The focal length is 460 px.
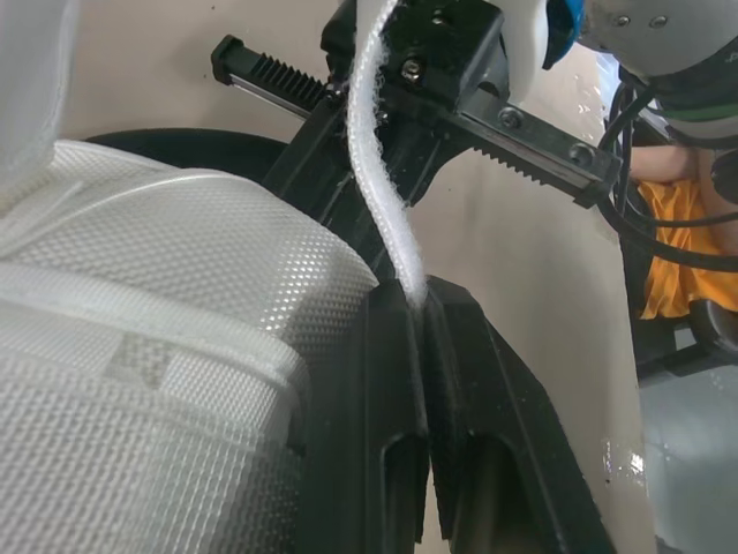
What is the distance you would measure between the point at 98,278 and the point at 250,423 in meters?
0.035

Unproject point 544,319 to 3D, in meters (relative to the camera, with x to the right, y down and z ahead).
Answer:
(0.077, 0.021, 0.204)

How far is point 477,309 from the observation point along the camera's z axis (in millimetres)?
76

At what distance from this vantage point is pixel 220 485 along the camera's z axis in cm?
6.3

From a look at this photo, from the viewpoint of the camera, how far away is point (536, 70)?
0.426 ft

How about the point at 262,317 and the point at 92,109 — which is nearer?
the point at 262,317

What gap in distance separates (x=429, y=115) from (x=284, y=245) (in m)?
0.052

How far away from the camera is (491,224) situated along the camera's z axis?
0.704 ft

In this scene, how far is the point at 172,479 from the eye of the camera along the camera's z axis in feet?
0.200

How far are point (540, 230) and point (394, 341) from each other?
0.611 ft

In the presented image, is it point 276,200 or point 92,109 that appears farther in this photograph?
point 92,109

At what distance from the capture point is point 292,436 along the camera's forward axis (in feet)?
0.234

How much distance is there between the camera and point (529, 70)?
129mm

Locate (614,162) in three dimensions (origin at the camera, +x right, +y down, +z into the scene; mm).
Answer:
(61, -28, 115)

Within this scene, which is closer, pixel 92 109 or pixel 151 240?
pixel 151 240

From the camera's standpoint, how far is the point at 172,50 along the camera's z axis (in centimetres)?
16.4

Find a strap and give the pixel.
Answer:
[375,151]

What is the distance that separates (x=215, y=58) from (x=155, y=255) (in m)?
0.079
